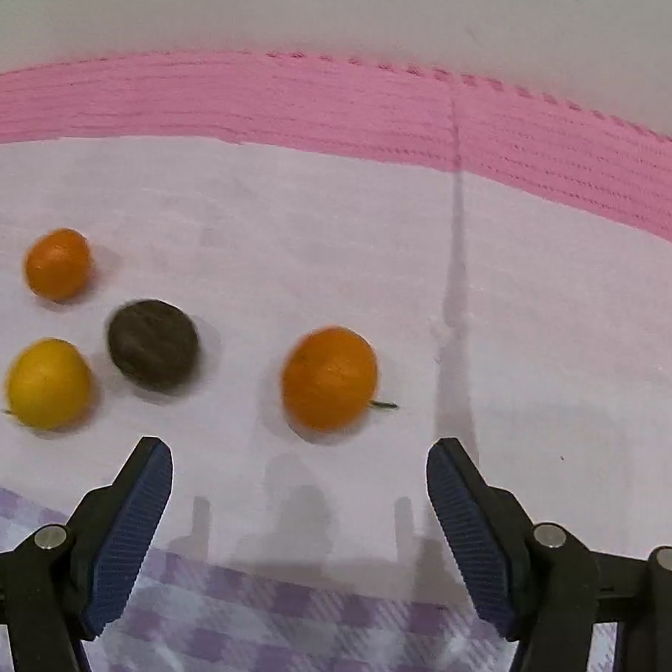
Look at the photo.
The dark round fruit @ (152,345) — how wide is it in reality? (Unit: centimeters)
Approx. 4 centimetres.

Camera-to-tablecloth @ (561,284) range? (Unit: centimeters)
Approx. 22 centimetres.

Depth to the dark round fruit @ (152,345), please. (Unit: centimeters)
Approx. 17 centimetres.

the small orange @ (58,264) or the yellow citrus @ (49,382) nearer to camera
The yellow citrus.

